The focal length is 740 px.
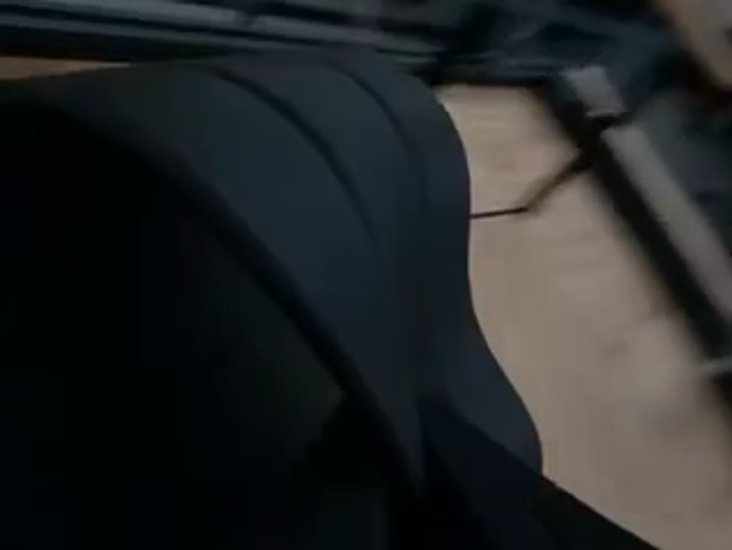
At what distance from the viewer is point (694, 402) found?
0.622 metres

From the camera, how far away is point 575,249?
64.0 cm

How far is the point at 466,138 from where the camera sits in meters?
0.627

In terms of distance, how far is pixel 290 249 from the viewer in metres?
0.083

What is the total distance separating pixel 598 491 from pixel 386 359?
0.343 metres

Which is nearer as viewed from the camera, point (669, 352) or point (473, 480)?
point (473, 480)

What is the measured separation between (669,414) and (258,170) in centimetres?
56.5

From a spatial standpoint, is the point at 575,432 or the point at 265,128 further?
the point at 575,432

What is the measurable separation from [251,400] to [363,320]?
3.6 centimetres

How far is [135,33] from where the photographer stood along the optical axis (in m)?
0.414

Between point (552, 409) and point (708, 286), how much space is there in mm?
381

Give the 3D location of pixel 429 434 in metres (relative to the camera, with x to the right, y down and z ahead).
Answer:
(0.008, 0.020, 0.090)

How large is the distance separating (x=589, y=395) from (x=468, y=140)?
266mm

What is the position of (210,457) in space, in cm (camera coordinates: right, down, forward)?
(-2.5, 2.9, 11.6)

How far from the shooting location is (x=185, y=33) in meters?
0.442

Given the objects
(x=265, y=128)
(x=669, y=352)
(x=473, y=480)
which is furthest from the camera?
(x=669, y=352)

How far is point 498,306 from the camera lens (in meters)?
0.426

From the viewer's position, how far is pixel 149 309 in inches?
4.84

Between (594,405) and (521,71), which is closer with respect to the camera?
(594,405)

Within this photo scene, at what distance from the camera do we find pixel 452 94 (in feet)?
2.147

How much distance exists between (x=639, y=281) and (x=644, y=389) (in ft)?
0.439

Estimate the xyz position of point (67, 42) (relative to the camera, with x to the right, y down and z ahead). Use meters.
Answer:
(-0.158, -0.122, 0.385)

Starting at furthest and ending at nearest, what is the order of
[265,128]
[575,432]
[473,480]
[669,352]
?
1. [669,352]
2. [575,432]
3. [265,128]
4. [473,480]
